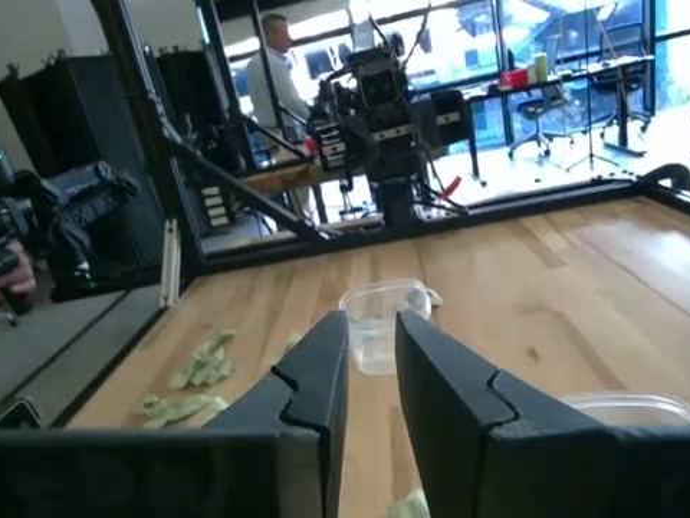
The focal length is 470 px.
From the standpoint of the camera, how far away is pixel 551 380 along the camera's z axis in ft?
1.215

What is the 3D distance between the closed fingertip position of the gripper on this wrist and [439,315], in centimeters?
41.1

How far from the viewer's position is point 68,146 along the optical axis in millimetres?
2329

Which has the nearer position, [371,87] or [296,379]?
[296,379]

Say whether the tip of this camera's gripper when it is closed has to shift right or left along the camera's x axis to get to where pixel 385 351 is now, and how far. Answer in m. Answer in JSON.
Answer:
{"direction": "right", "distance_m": 0.027}

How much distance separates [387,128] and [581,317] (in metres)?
0.307

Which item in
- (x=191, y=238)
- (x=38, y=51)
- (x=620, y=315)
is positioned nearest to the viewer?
(x=620, y=315)

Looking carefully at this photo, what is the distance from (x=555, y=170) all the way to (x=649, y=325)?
3481mm

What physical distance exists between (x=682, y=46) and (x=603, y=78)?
25.37 inches

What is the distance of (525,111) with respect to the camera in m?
3.971

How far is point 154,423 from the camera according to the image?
42.0 centimetres

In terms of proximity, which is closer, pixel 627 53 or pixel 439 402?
pixel 439 402

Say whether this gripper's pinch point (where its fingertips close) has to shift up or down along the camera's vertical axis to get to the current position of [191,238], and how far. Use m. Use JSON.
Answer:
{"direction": "up", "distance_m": 0.053}

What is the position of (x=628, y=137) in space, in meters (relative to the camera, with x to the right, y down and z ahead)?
(2.391, -1.024, 3.943)

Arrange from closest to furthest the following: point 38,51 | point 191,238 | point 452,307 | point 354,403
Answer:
point 354,403 → point 452,307 → point 191,238 → point 38,51

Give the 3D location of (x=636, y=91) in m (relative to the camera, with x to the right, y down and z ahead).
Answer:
(2.447, -1.408, 3.928)

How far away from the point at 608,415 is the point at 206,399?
0.333 meters

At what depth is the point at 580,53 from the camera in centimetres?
384.9

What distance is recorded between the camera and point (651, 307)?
0.435 metres

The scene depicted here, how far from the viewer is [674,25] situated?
3.747m

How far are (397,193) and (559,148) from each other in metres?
3.739

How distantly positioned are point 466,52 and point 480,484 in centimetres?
434.1

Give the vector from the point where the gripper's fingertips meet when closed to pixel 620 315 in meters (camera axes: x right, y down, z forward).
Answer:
(0.245, 0.035, 0.324)

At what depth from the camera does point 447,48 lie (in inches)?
153.72

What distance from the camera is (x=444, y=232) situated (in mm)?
764

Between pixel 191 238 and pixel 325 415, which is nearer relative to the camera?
pixel 325 415

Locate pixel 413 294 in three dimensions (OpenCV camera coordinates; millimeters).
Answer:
(65, 34, 452)
